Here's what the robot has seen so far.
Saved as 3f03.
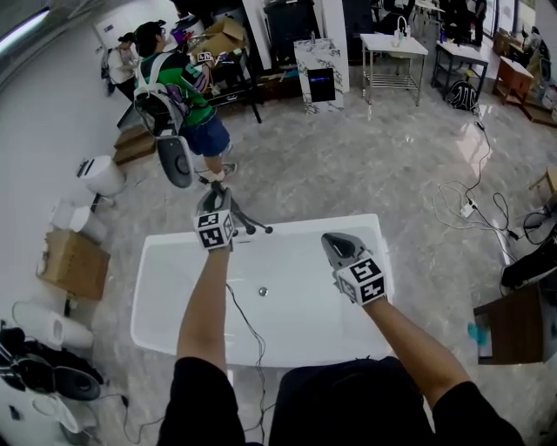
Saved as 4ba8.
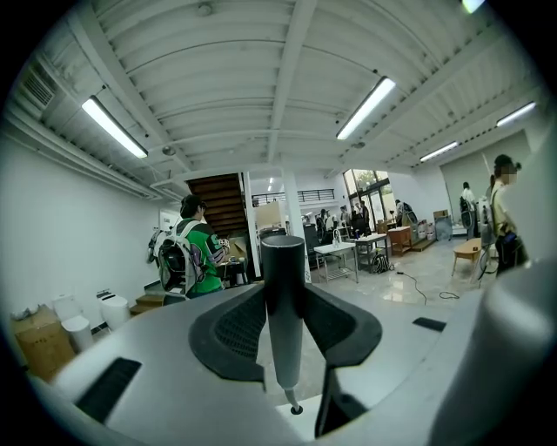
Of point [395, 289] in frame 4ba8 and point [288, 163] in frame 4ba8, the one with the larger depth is point [288, 163] in frame 4ba8.
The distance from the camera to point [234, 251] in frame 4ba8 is 2.28m.
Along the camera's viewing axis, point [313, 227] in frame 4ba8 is 3.04m out.
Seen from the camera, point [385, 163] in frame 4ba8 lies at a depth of 3.37m.
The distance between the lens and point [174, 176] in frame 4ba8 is 2.21m.
